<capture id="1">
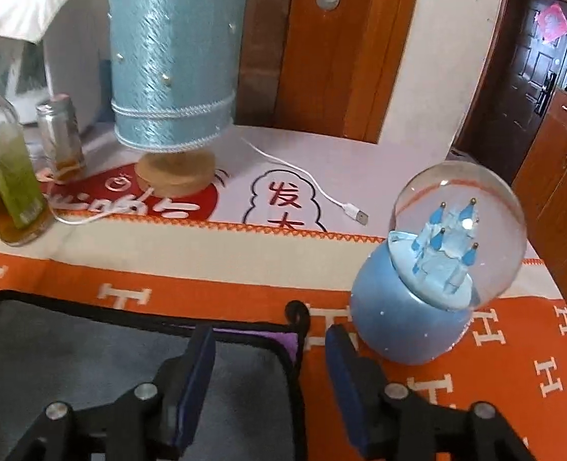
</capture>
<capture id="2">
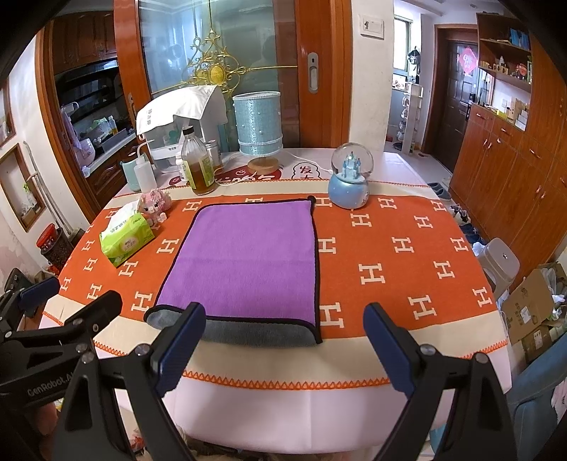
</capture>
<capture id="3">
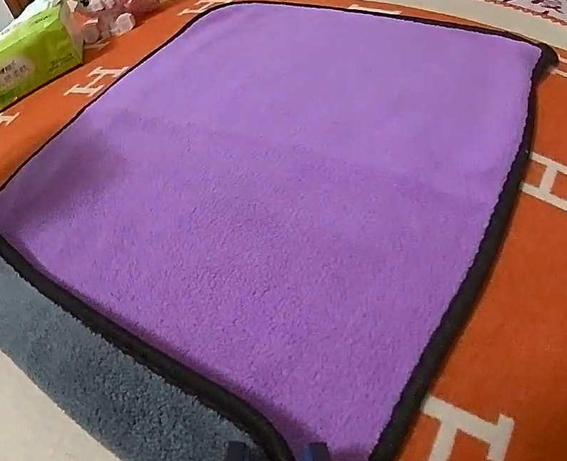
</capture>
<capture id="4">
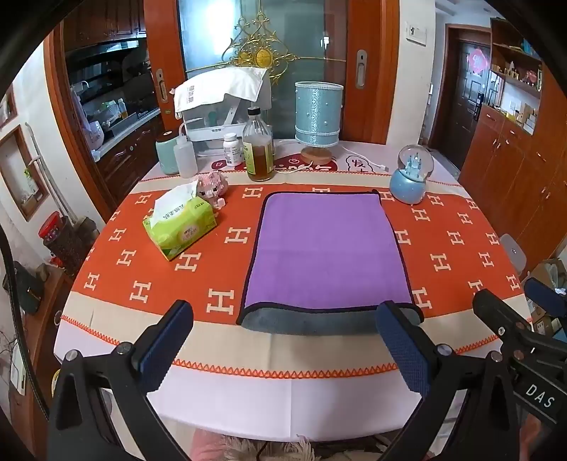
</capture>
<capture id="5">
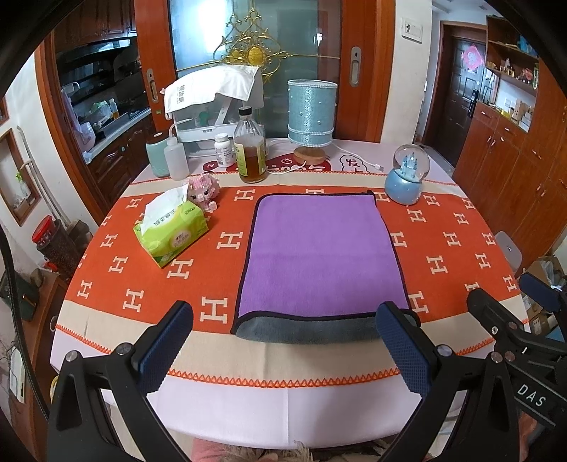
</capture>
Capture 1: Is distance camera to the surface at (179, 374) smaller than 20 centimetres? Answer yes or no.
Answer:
Yes.
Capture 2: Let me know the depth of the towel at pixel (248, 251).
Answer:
Somewhere near 41.8 centimetres.
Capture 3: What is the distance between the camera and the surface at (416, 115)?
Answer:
22.5 centimetres.
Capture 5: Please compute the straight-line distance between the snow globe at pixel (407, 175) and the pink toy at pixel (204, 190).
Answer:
Close to 48.2 centimetres.
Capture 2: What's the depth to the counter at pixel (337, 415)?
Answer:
21.6 centimetres or so.
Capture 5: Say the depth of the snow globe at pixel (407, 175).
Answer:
Looks like 45.5 centimetres.
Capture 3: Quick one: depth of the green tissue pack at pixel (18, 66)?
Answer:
Roughly 34.4 centimetres.
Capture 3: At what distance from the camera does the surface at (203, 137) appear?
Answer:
I'd say 24.1 centimetres.
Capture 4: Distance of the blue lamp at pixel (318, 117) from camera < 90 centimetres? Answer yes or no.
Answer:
Yes.
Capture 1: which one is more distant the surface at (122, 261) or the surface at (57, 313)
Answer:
The surface at (122, 261) lies farther out.
